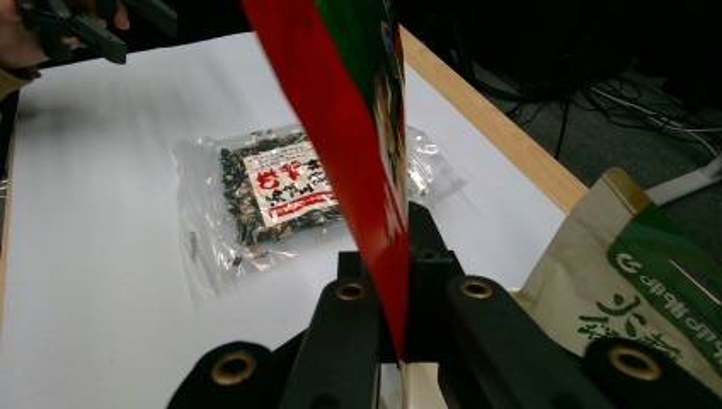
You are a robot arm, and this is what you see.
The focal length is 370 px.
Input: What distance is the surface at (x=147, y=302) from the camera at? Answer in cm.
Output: 31.0 centimeters.
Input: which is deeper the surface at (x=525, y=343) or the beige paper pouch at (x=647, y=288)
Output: It would be the beige paper pouch at (x=647, y=288).
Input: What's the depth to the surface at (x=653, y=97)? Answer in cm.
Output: Close to 168.5 centimeters.
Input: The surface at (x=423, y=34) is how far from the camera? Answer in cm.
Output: Somewhere near 153.3 centimeters.
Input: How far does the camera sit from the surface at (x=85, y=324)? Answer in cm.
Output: Estimated at 29.7 centimeters.
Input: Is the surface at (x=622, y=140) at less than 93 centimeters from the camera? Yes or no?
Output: no
